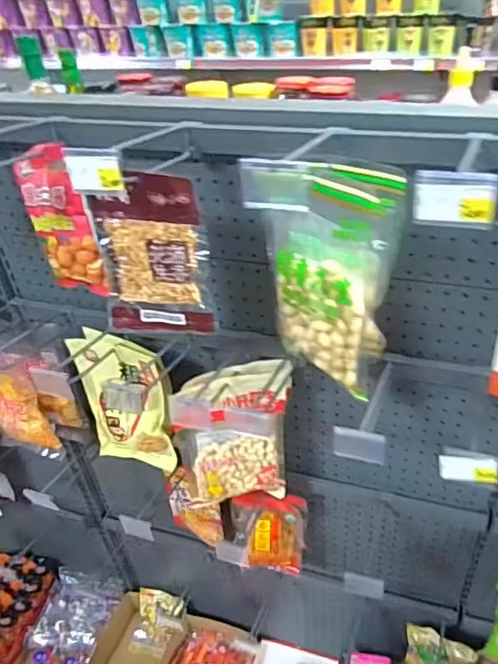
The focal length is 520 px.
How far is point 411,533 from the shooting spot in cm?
94.9

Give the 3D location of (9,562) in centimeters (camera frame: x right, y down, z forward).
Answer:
(-68.5, 67.2, 151.0)

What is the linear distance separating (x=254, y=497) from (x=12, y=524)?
0.969 m

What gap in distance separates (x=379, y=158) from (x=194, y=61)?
5.867ft

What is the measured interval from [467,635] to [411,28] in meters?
1.817

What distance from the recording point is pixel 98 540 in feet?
4.596

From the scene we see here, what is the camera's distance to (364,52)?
74.52 inches

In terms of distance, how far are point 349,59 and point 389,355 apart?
1.528 metres

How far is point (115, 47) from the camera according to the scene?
7.406ft

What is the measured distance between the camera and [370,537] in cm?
99.1

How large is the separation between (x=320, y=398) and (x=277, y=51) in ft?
5.140

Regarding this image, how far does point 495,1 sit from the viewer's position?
1.644 meters

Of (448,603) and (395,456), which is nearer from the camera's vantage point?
(395,456)

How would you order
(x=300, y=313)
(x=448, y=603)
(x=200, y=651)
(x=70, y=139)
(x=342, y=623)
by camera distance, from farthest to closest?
1. (x=200, y=651)
2. (x=342, y=623)
3. (x=448, y=603)
4. (x=70, y=139)
5. (x=300, y=313)

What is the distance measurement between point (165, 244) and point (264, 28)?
64.92 inches

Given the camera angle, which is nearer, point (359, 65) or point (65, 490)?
point (65, 490)

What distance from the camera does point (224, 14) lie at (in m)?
2.005

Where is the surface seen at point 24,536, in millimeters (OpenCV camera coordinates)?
(-653, 610, 1545)

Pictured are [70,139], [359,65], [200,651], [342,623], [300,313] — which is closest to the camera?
[300,313]

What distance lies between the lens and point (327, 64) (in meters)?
1.972

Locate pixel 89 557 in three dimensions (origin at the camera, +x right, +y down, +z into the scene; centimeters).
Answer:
(-47.3, 68.0, 154.1)

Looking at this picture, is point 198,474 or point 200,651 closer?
point 198,474

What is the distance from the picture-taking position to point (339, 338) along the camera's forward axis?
62.4cm
